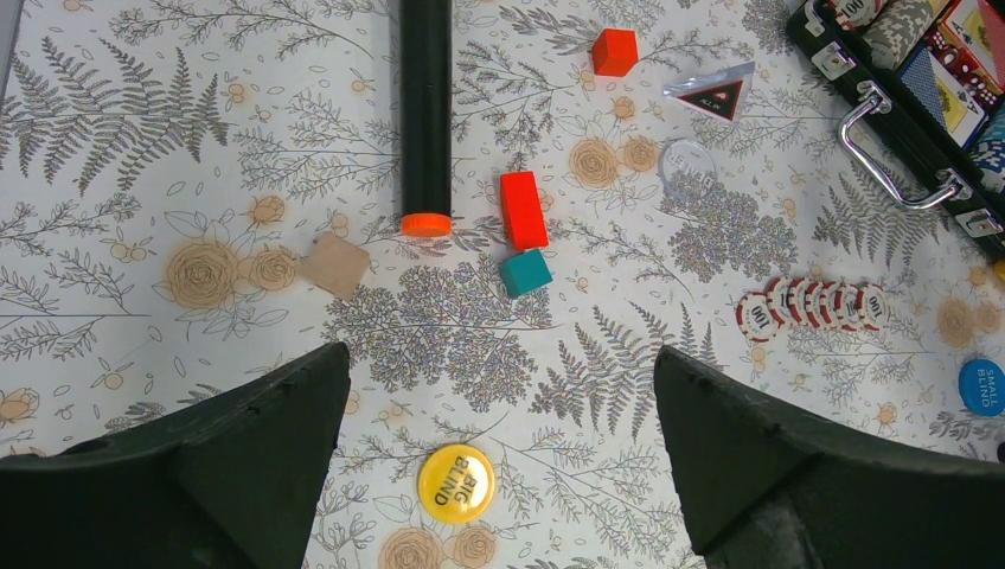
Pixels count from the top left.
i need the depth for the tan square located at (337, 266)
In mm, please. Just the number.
305
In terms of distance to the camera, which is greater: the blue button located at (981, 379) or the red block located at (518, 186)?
blue button
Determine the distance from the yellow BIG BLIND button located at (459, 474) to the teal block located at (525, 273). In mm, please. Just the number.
138
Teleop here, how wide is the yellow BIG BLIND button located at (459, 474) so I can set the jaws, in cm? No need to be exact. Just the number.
5
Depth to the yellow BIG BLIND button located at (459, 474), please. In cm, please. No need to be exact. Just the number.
33
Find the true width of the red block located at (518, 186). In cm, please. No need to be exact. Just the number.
3
